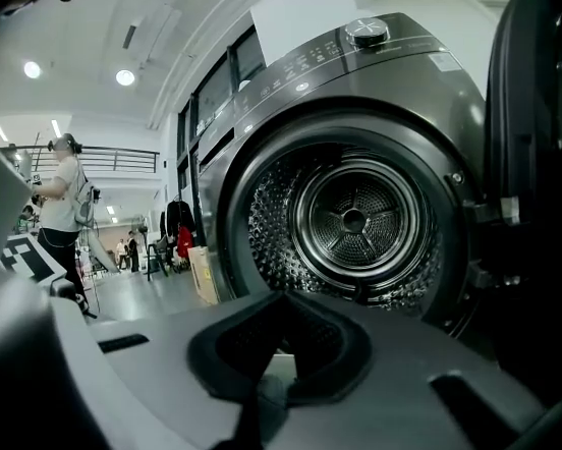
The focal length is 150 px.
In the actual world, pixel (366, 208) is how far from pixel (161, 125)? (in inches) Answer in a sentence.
The estimated distance from pixel (161, 125) to pixel (366, 208) is 252.4 in.
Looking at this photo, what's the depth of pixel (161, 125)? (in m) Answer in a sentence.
Seen from the camera, pixel (161, 125) lies at a depth of 3.843 m.
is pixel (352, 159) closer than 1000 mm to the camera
Yes.
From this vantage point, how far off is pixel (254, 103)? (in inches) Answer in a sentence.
Pixel (254, 103) has a depth from the camera of 9.1 in.
